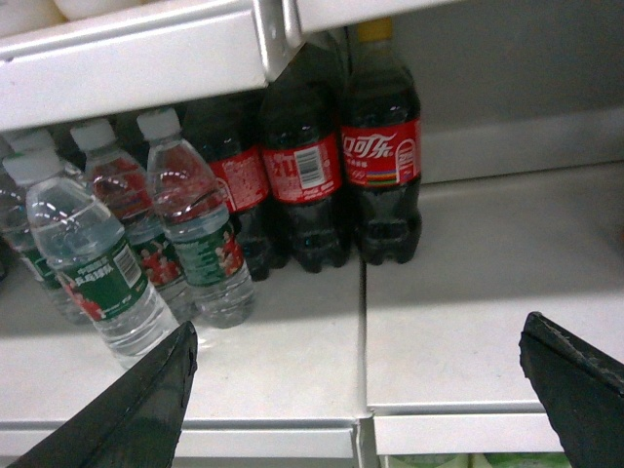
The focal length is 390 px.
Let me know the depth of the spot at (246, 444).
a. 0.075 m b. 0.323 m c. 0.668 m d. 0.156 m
b. 0.323 m

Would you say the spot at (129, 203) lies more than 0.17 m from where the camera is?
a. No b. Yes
b. Yes

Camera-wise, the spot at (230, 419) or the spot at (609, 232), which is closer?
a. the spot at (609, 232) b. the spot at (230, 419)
b. the spot at (230, 419)

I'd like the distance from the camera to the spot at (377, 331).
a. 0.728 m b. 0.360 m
b. 0.360 m

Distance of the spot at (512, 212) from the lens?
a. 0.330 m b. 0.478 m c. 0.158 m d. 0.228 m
b. 0.478 m

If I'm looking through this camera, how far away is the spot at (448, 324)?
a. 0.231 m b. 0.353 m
b. 0.353 m

